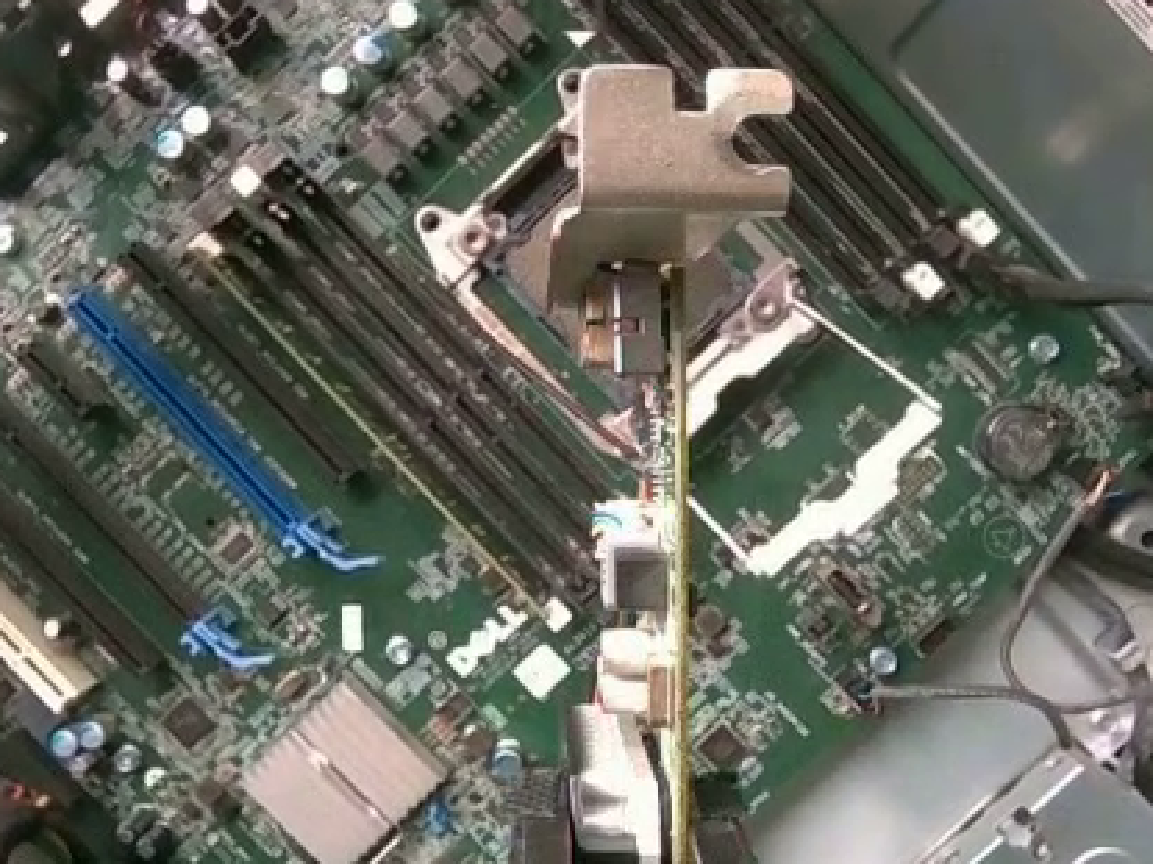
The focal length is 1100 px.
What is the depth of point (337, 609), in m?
0.32
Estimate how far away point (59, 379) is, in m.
0.31
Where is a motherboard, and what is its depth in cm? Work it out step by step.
Location: (234, 462)
Endpoints: (108, 69), (804, 780)
Size in pixels = √((804 - 108)² + (780 - 69)²) = 995 px
Actual size ≈ 28.3 cm
Distance from the camera = focal length × actual size / size in pixels = 1100 × 28.3 / 995 = 31.3 cm
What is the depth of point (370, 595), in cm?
32.0
